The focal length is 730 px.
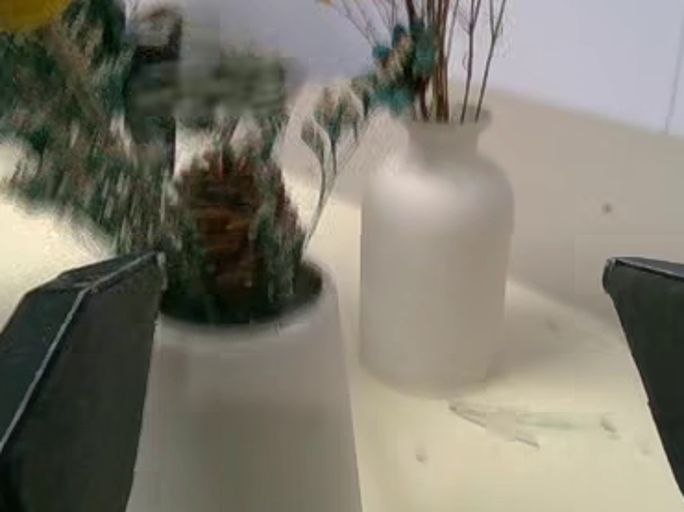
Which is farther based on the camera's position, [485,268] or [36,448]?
[485,268]

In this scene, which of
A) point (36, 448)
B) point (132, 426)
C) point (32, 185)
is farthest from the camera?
point (32, 185)

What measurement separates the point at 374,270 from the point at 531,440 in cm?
10.9

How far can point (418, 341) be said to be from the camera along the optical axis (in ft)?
1.205

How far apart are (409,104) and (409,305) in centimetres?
9.9

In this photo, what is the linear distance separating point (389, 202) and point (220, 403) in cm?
18.8

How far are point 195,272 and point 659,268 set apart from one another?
0.390 ft

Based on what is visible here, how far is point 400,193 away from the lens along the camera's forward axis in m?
0.345

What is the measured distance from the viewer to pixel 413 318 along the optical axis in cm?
36.3

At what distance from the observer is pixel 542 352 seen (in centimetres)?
42.2

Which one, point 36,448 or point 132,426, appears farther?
point 132,426

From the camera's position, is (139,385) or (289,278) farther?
(289,278)

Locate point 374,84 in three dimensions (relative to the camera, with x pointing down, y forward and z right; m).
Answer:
(-0.078, 0.328, 0.015)

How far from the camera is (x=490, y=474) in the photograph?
0.333 metres

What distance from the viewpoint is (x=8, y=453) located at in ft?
0.192

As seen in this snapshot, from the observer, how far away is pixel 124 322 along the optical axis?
0.086m

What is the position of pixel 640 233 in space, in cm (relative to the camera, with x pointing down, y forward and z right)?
(-1.8, 56.8, 23.0)

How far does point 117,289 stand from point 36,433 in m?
0.024

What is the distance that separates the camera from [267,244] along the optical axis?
182 millimetres

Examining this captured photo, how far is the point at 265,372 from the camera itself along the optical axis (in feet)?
0.583

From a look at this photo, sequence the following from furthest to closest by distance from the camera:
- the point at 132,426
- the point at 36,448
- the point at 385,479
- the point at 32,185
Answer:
the point at 385,479 → the point at 32,185 → the point at 132,426 → the point at 36,448

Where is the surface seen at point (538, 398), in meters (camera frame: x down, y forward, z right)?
(0.073, 0.384, 0.101)
